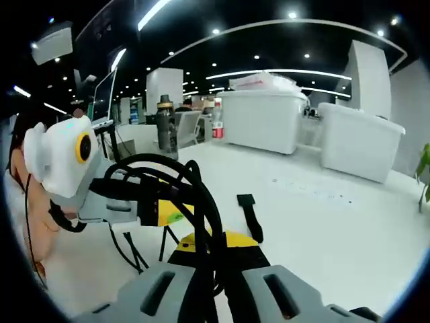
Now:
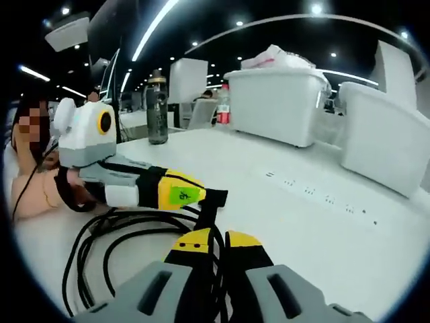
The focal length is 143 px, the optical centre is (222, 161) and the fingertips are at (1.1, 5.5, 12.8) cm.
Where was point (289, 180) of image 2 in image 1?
[281, 181]
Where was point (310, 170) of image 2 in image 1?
[297, 172]
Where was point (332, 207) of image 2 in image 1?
[319, 199]
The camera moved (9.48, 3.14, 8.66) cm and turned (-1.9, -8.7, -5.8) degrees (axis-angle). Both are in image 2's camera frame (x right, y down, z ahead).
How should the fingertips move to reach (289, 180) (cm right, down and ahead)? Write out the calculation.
In image 1: (281, 181)
Lens distortion: too large to triangulate
Depth by eye ≈ 23.8 cm
Right of the camera ≈ 12.3 cm
Down from the camera ≈ 3.4 cm
From the fingertips = (right, down, depth) - fingertips = (12.3, 3.4, 23.8) - (1.1, 5.5, 12.8) = (11.2, -2.1, 11.0) cm
Between the fingers? no
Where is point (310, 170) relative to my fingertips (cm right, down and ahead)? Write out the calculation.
In image 1: (297, 172)
Lens distortion: large, but it has little effect on this depth
Corrected for the turn = (297, 172) rotated by (1.9, 8.7, 5.8) degrees = (326, 177)
Disparity in x = 326 - 310 = 16 px
Pixels from centre = 326 - 222 = 104 px
Depth = (focal length * move right - pixels from centre * move ahead) / disparity = (143 * 9.48 - 104 * 8.66) / 16 = (1355.64 - 900.64) / 16 = 455 / 16 = 28.4 cm
Right of the camera ≈ 20.4 cm
Down from the camera ≈ 2.1 cm
From the fingertips = (right, down, depth) - fingertips = (20.4, 2.1, 28.4) - (1.1, 5.5, 12.8) = (19.3, -3.4, 15.6) cm
Between the fingers? no
